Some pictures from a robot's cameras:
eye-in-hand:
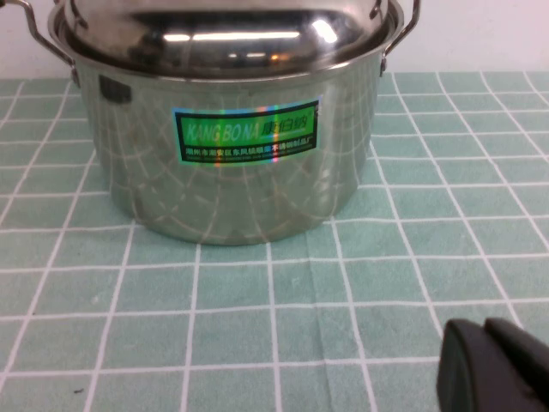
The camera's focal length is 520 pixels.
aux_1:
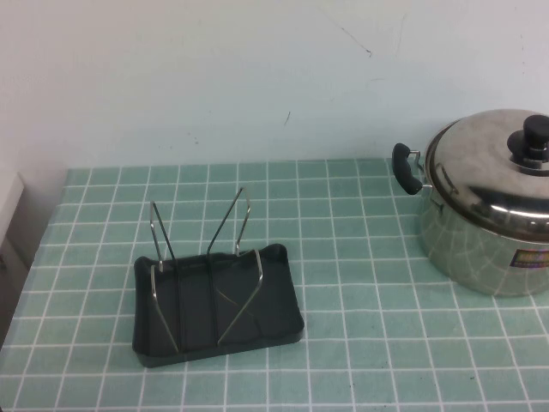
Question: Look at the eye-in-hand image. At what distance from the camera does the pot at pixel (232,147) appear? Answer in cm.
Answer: 30.6 cm.

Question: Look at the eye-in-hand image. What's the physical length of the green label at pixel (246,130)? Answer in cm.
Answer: 8.4 cm.

